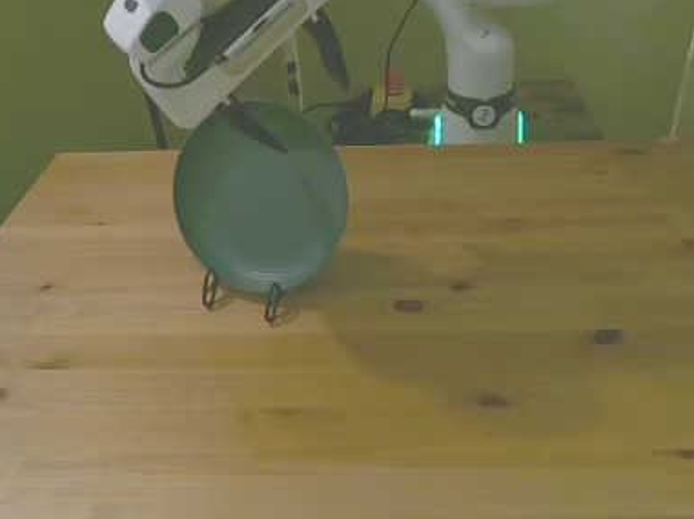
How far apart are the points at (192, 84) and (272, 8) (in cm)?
9.3
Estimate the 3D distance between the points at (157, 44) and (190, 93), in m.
0.06
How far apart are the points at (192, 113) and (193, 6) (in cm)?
10.3
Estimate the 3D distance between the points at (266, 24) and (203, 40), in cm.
5.7
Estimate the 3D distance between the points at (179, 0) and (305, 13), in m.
0.13
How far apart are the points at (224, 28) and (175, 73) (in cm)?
5.5
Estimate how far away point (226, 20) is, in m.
0.58
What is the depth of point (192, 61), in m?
0.58
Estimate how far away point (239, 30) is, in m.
0.59
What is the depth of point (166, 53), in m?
0.56
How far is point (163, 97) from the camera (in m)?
0.58
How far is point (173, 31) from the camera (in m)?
0.54
